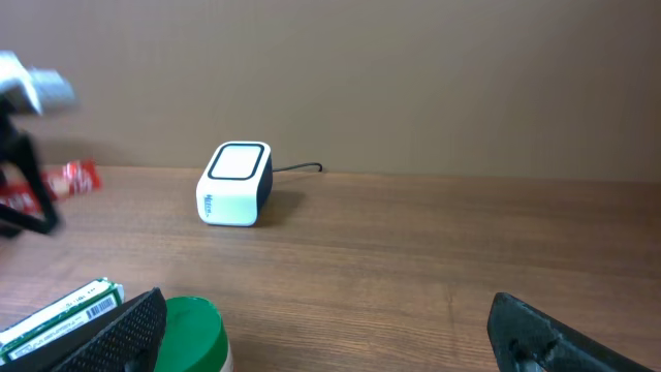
1. In the image, which vertical direction moves the gripper away from the green-lidded jar near x=193, y=351?
up
2. Where is the green-lidded jar near x=193, y=351 relative to the red foil packet near x=72, y=181 in the image, left or right?
right
3. The green-lidded jar near x=193, y=351 is the goal; which way does the red foil packet near x=72, y=181 move relative to the camera: farther or closer?
closer
4. gripper left or right of the printed label near x=97, y=287?
right
5. Against the green-lidded jar near x=193, y=351, is the printed label near x=97, y=287 nearer to or farther from the camera? Reply closer or farther.
farther
6. When the green-lidded jar near x=193, y=351 is moved to the red foil packet near x=72, y=181, is the motion up or down in the image?
up
